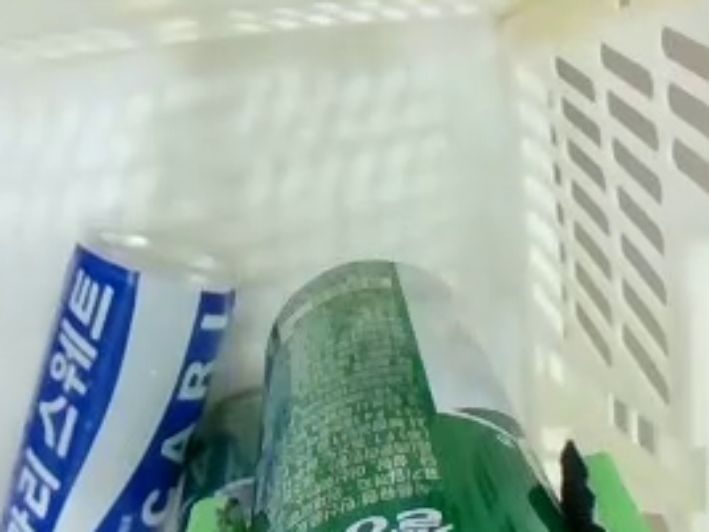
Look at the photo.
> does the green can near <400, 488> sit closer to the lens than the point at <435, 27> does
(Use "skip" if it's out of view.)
yes
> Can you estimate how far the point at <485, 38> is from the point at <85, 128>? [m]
0.134 metres
